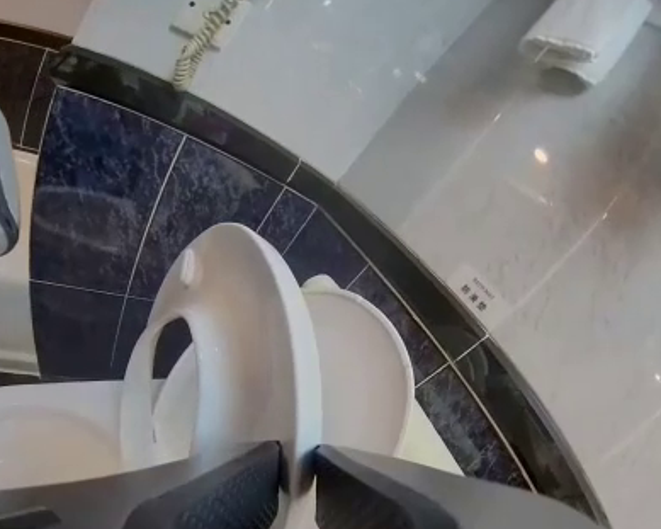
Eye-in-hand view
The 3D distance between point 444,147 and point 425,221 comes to 151 millimeters.
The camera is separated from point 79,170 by 321 millimeters.
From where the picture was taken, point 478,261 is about 371 millimeters away.
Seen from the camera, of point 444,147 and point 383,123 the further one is point 383,123.
